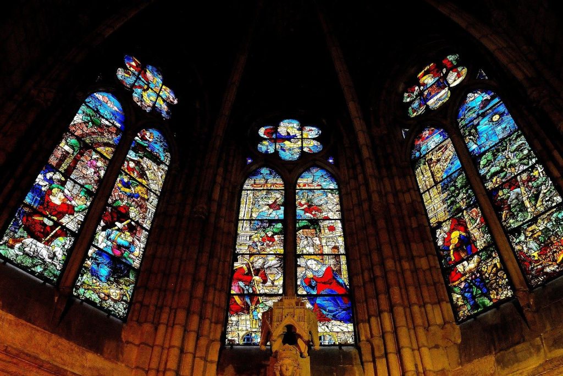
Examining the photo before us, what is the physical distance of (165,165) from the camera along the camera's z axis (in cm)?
1103

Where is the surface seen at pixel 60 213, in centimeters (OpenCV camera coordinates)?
(-332, 39, 848)

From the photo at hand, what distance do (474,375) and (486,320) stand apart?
0.84 m

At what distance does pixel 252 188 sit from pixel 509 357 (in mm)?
5969

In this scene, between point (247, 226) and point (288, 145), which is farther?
point (288, 145)

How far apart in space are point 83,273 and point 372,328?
4.37 meters

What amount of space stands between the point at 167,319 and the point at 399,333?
3.35 meters

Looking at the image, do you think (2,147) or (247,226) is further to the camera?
(247,226)

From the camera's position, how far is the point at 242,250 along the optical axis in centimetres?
1011

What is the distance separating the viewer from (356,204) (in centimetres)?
1052

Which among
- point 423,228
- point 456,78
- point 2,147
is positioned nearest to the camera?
point 2,147

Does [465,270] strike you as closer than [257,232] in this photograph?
Yes

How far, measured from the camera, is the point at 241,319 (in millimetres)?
8992

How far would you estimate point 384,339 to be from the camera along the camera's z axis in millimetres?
8148

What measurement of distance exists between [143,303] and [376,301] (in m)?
3.57

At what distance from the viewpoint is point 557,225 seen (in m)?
7.89

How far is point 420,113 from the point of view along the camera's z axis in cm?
1157

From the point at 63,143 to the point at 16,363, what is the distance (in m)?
3.86

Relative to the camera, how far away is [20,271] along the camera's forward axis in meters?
7.50

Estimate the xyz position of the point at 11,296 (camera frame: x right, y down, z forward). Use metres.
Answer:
(-3.41, 1.37, 7.14)

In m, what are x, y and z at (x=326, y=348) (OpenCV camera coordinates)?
(0.68, 2.45, 8.60)

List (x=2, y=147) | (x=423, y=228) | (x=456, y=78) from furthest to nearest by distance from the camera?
(x=456, y=78) > (x=423, y=228) > (x=2, y=147)

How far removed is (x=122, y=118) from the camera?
425 inches
